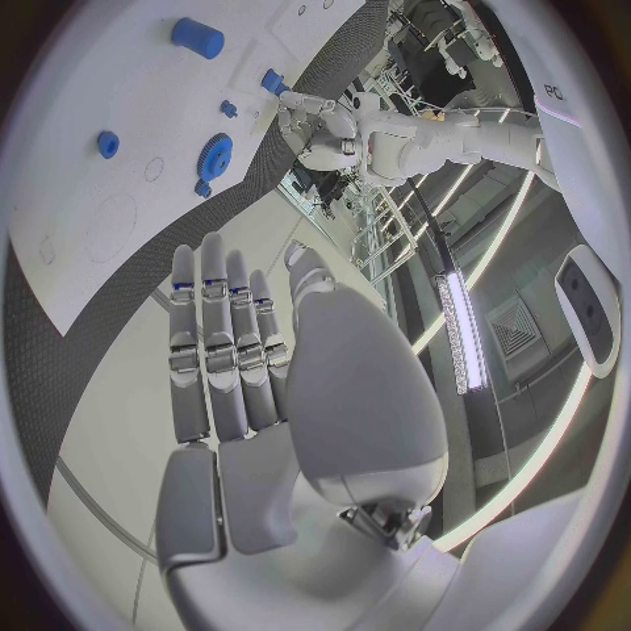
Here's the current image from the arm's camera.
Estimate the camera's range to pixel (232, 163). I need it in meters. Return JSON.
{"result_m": 0.267}
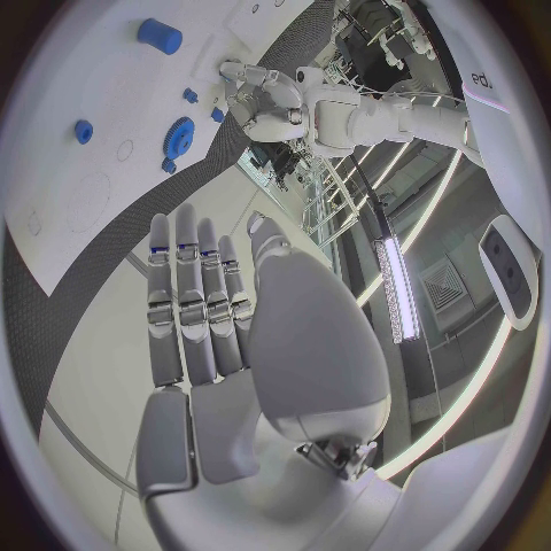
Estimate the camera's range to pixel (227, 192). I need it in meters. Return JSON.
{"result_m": 1.348}
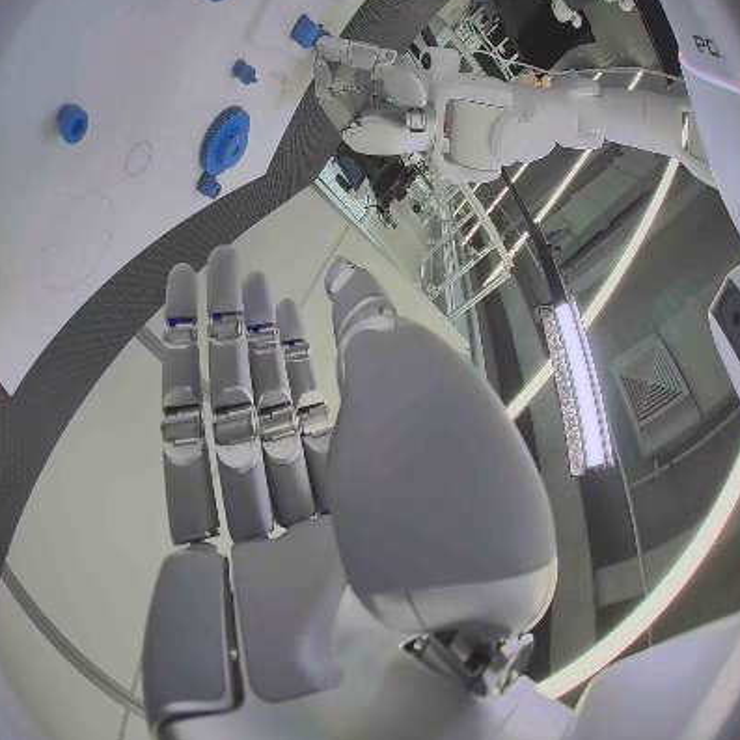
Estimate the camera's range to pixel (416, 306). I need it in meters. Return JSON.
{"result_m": 1.506}
